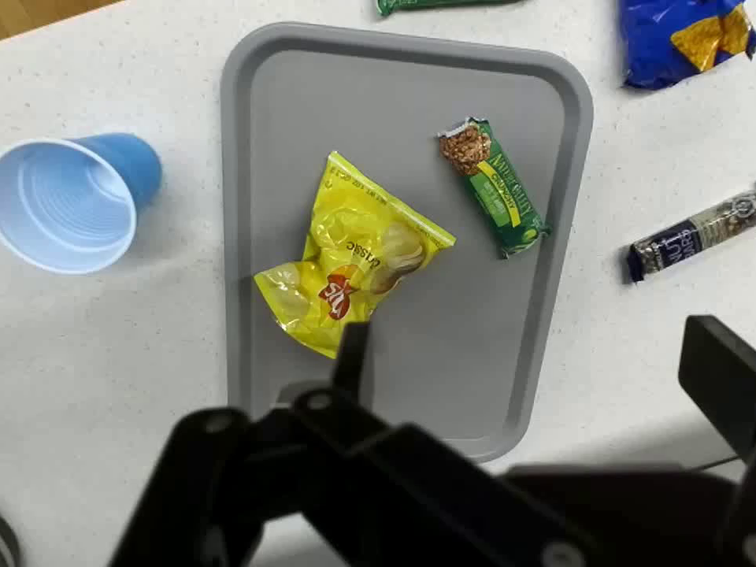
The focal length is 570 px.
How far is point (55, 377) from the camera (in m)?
0.546
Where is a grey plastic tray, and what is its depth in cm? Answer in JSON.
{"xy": [349, 91], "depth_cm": 47.3}
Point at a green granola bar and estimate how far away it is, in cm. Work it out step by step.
Location: (468, 144)
Edge pixels: (457, 125), (528, 246)
Apparent size = √((528 - 457)² + (246 - 125)²) = 140 px
True size ≈ 12.5 cm
Distance = focal length × true size / apparent size = 570 × 12.5 / 140 = 50.9 cm
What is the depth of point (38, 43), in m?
0.438
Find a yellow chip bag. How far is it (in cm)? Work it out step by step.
Location: (373, 241)
Edge pixels: (293, 336), (393, 197)
Apparent size = √((393 - 293)² + (336 - 197)²) = 171 px
True size ≈ 14.5 cm
Distance = focal length × true size / apparent size = 570 × 14.5 / 171 = 48.3 cm
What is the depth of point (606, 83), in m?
0.492
